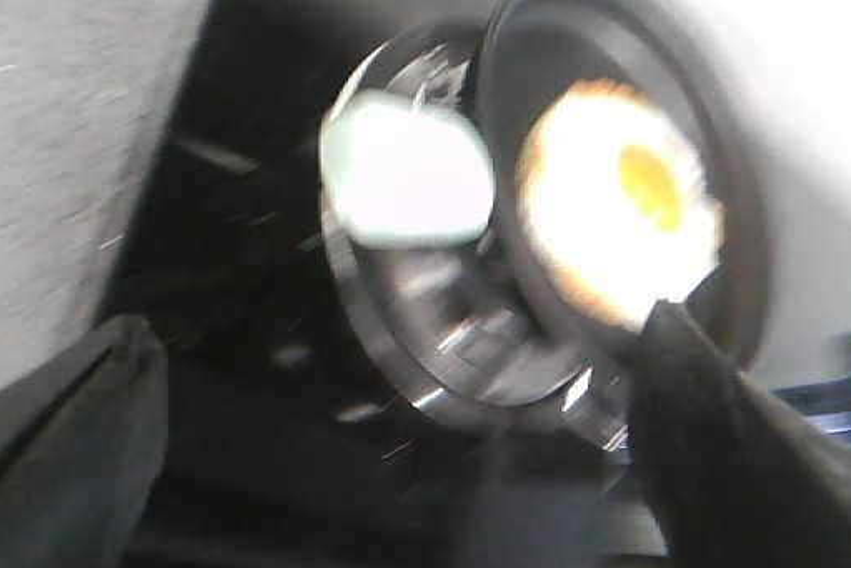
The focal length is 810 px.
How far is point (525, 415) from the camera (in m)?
0.340
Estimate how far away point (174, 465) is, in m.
0.246
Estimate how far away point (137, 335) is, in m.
0.098
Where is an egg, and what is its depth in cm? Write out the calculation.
Pixel: (618, 214)
Endpoints: (551, 107), (682, 300)
Size in the image = √((682 − 551)² + (300 − 107)²) = 233 px
True size ≈ 9.4 cm
Depth = focal length × true size / size in the image = 810 × 9.4 / 233 = 32.7 cm
